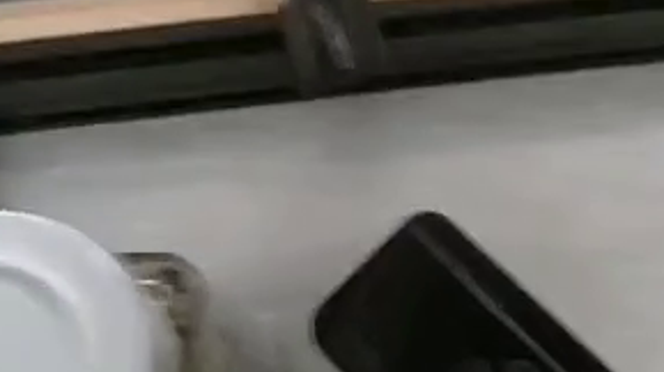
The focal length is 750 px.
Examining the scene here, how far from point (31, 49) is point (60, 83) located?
0.013 metres

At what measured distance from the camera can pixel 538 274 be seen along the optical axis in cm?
20.3

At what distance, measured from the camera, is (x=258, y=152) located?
22.9cm

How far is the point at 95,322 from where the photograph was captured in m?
0.100

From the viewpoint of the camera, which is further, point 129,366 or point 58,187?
point 58,187

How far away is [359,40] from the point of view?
0.208m

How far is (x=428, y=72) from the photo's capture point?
0.227 m

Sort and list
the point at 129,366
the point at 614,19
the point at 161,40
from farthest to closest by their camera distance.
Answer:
1. the point at 161,40
2. the point at 614,19
3. the point at 129,366

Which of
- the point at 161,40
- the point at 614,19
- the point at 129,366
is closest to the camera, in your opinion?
the point at 129,366

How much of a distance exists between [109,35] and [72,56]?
14 millimetres

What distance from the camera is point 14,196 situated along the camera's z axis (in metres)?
0.237

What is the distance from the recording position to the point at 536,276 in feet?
0.666

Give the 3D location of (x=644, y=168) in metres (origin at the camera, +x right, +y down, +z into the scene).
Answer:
(0.090, -0.005, 0.208)

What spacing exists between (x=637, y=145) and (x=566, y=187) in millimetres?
25

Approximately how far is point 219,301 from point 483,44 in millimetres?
106

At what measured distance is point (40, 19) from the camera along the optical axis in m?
0.240

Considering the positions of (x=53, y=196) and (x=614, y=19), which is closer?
(x=614, y=19)

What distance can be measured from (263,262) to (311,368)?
34mm

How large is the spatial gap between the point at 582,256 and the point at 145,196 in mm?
129

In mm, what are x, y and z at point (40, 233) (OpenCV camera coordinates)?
(-39, 7, 106)

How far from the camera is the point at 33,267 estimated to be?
0.338 ft

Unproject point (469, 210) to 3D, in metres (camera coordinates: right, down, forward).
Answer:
(0.040, 0.007, 0.212)
